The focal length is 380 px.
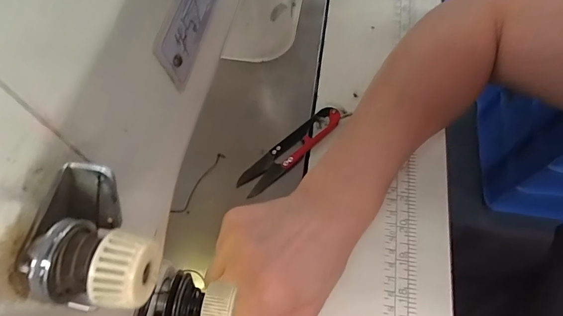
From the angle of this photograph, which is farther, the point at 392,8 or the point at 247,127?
the point at 247,127

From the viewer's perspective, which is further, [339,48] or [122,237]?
[339,48]

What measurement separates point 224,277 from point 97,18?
0.534 feet

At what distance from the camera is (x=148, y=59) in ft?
0.38

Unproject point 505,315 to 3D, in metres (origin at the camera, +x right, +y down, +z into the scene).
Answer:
(0.224, 0.158, 0.381)

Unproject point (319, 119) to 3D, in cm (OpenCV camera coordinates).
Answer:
(3.3, -3.4, 33.2)

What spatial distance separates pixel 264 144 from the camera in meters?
0.48

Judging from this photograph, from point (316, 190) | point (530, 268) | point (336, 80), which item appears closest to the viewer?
point (316, 190)

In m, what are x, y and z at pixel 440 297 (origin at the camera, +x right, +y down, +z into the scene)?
(0.113, 0.100, 0.272)

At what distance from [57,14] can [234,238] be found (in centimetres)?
16.8

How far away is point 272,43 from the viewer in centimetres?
35.4

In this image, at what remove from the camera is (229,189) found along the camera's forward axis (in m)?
0.31

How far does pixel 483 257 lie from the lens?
15.74 inches

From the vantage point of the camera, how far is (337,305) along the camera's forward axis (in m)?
0.27

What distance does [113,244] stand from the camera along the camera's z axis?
76mm

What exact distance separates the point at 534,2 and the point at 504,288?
0.891 feet

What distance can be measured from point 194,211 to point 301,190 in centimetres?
9.1

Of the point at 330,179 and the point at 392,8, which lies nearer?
the point at 330,179

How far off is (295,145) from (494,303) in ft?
0.87

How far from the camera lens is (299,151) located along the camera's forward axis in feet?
1.04

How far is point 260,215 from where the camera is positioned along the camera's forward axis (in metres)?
0.25

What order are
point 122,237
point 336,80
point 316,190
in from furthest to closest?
point 336,80 > point 316,190 > point 122,237

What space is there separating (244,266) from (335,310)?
91mm
